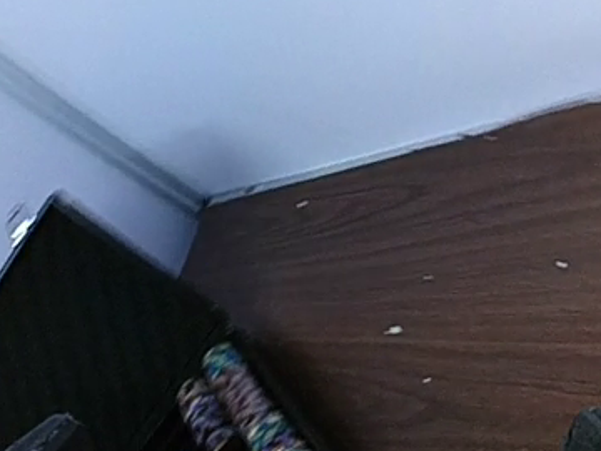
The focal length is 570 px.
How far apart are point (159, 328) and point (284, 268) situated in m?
0.138

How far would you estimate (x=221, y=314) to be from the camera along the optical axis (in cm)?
53.3

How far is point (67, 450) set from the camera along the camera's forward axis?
9.1 centimetres

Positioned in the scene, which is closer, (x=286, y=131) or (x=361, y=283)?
(x=361, y=283)

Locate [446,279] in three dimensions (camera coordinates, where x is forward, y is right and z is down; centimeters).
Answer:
(41.8, 11.0, 4.2)

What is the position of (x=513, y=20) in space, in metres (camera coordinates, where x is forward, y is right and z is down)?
(0.369, 0.154, -0.145)

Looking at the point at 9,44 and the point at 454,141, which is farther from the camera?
the point at 9,44

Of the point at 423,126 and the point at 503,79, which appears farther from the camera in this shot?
the point at 423,126

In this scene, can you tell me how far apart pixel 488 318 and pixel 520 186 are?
0.350 ft

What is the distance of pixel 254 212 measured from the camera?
0.659 metres

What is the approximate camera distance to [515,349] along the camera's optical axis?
34.8 centimetres

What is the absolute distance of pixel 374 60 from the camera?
1.494 ft

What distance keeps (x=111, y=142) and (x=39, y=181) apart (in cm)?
10.9

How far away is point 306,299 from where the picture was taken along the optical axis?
521 mm

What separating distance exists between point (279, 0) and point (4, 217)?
437 mm

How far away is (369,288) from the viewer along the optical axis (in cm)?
47.1

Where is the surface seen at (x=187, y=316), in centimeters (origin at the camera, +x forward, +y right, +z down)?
(52.9, -10.6, 8.7)

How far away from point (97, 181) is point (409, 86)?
0.449 meters

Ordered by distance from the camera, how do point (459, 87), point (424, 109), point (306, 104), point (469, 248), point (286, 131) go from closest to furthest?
point (469, 248)
point (459, 87)
point (424, 109)
point (306, 104)
point (286, 131)

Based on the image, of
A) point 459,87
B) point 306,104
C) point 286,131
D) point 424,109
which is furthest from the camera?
point 286,131

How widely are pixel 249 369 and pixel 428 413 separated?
16.7cm

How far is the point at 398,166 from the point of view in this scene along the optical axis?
0.525 meters

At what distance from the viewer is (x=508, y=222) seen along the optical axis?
40.1 centimetres
